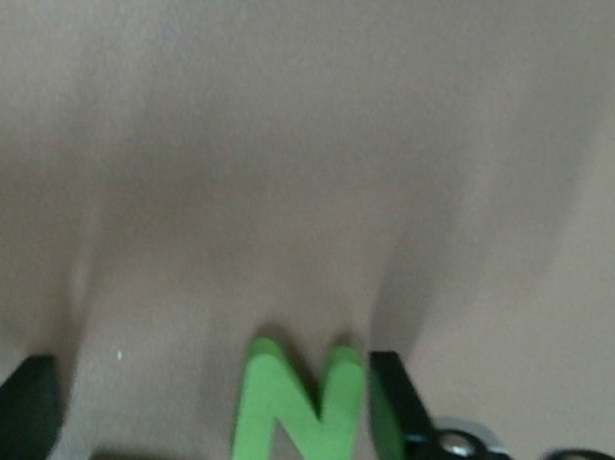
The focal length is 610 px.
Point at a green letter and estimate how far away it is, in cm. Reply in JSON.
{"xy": [274, 396], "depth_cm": 14.7}
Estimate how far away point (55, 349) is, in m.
0.15
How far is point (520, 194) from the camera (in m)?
0.15
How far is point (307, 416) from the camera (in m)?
0.15
